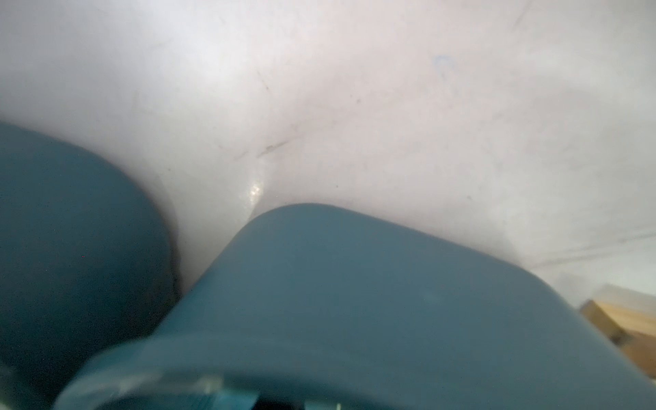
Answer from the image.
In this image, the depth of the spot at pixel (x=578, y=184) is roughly 7.7 cm.
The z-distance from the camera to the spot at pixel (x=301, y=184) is 8.9 cm.
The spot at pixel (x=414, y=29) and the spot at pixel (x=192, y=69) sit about 6.8 cm from each other.
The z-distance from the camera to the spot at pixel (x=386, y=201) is 8.8 cm.
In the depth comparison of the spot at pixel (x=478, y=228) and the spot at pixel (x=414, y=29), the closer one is the spot at pixel (x=414, y=29).
